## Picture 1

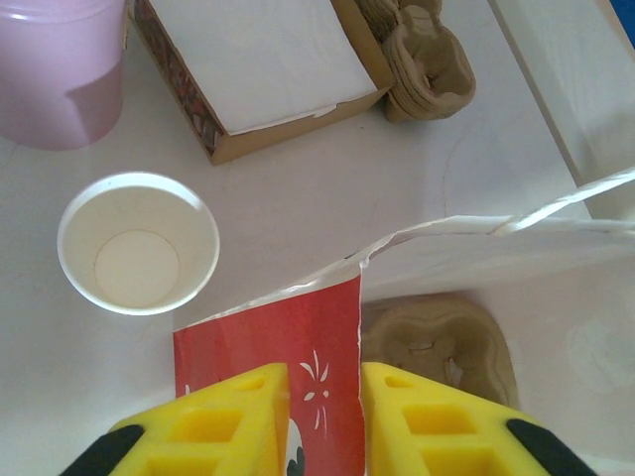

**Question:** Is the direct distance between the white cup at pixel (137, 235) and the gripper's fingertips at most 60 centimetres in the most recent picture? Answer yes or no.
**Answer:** yes

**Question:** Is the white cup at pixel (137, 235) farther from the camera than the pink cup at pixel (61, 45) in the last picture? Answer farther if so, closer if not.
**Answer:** farther

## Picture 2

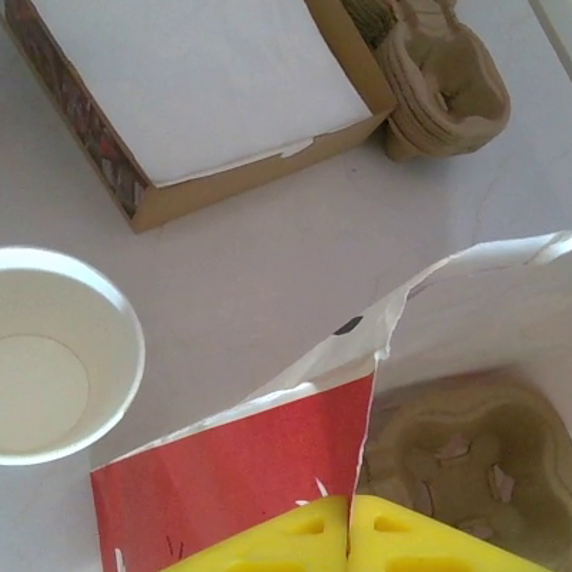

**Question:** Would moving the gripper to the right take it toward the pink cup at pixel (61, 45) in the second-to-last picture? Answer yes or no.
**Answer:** no

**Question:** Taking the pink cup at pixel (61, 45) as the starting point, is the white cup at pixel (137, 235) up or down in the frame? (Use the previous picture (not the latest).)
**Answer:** down

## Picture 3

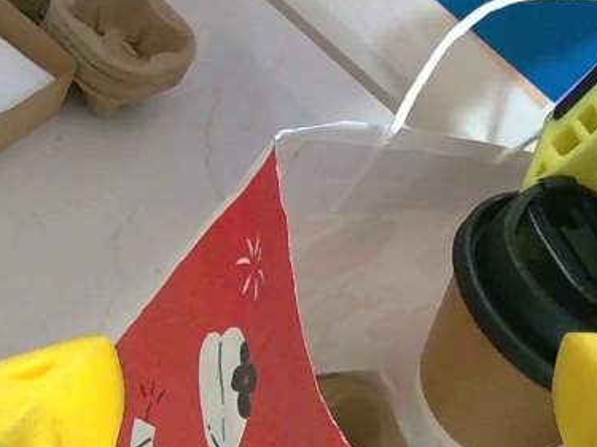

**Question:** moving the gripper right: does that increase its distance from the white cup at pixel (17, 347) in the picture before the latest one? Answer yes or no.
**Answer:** yes

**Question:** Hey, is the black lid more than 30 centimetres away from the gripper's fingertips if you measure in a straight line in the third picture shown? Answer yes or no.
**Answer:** no

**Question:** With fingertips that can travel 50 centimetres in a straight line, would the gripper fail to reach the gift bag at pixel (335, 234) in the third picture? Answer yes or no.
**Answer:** no

